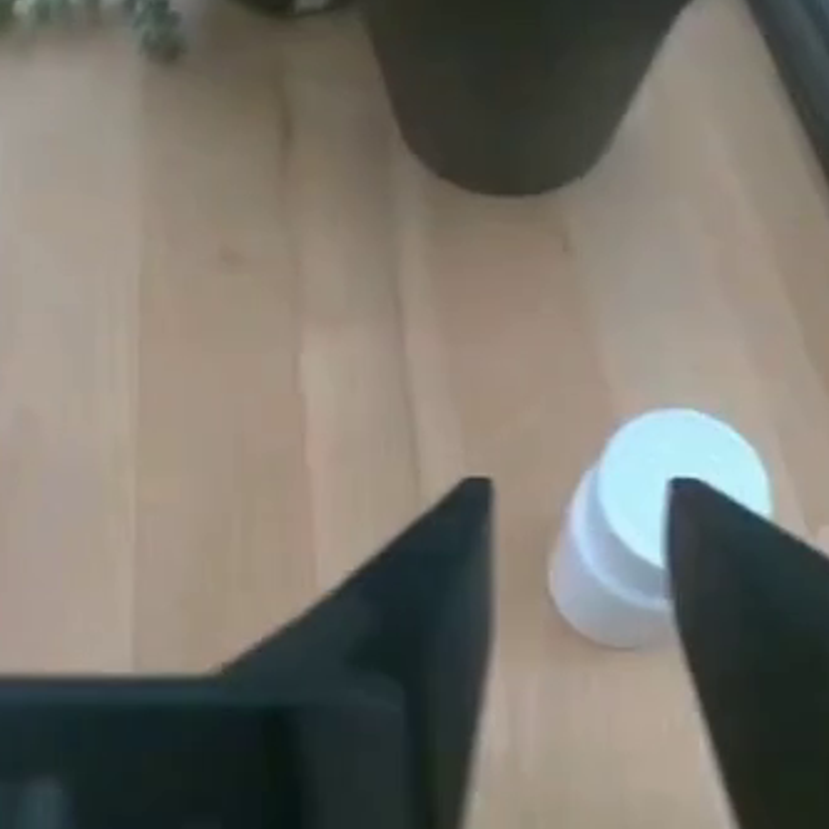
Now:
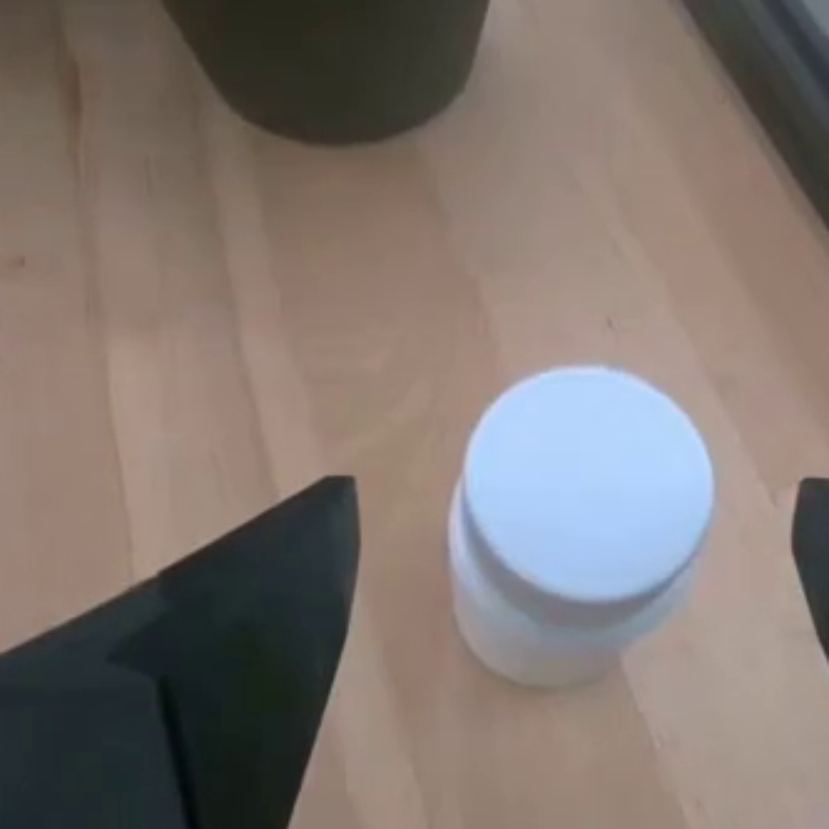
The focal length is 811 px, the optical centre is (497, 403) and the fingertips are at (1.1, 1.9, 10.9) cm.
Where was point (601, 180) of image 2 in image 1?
[706, 254]
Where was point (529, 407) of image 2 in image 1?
[650, 444]
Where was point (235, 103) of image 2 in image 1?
[416, 149]
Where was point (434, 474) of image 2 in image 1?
[552, 478]
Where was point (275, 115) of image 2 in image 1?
[448, 163]
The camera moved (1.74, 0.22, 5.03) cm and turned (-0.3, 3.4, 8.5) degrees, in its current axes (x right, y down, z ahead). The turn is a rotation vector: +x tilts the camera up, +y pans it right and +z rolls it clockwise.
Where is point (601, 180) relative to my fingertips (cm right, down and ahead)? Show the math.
Match in image 1: (706, 254)
Lens distortion: small
With the camera's turn undone = (706, 254) rotated by (0.3, -3.4, -8.5) degrees = (632, 226)
Disparity in y = 226 - 180 = 46 px
Pixels from centre = 226 - 403 = -177 px
Depth = (focal length * move down - pixels from centre * move ahead) / disparity = (811 * 0.22 - (-177) * 5.03) / 46 = (178.42 - (-890.31)) / 46 = 1068.73 / 46 = 23.2 cm
Right of the camera = (x - centre x) * depth / focal length = (601 - 497) * 23.2 / 811 = 3.0 cm
Down from the camera = (y - centre y) * depth / focal length = (180 - 403) * 23.2 / 811 = -6.4 cm
Offset = (right, down, depth) - fingertips = (3.0, -6.4, 23.2) - (1.1, 1.9, 10.9) = (1.9, -8.3, 12.3) cm
Would the fingertips close on that exact spot? no
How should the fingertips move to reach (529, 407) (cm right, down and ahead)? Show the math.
Match in image 1: (650, 444)
Lens distortion: small
With the camera's turn undone = (650, 444) rotated by (0.3, -3.4, -8.5) degrees = (605, 420)
Disparity in x = 605 - 529 = 76 px
Pixels from centre = 605 - 497 = 108 px
Depth = (focal length * move right - pixels from centre * move ahead) / disparity = (811 * 1.74 - 108 * 5.03) / 76 = (1411.14 - 543.24) / 76 = 867.9 / 76 = 11.4 cm
Right of the camera = (x - centre x) * depth / focal length = (529 - 497) * 11.4 / 811 = 0.4 cm
Down from the camera = (y - centre y) * depth / focal length = (407 - 403) * 11.4 / 811 = 0.1 cm
Offset = (right, down, depth) - fingertips = (0.4, 0.1, 11.4) - (1.1, 1.9, 10.9) = (-0.7, -1.8, 0.5) cm
Would the fingertips close on that exact spot? maybe
